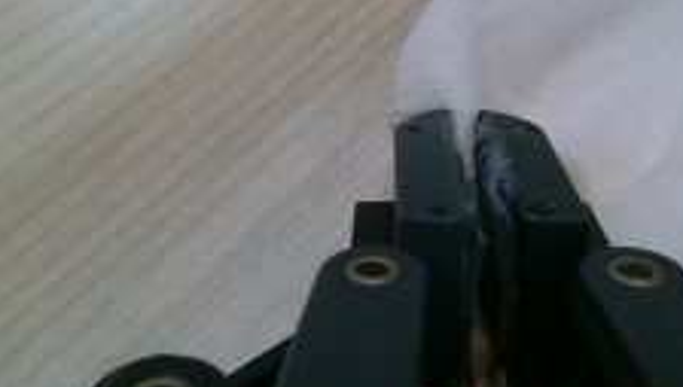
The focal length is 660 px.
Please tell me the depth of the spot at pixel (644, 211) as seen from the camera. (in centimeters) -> Approx. 10.0 cm
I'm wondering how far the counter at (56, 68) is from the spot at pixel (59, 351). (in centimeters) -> Approx. 5.9 cm
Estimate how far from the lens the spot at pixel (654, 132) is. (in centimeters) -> Approx. 10.7 cm
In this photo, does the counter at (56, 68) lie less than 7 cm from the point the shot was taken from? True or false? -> False
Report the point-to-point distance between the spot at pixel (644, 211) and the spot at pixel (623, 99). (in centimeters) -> Approx. 2.3 cm
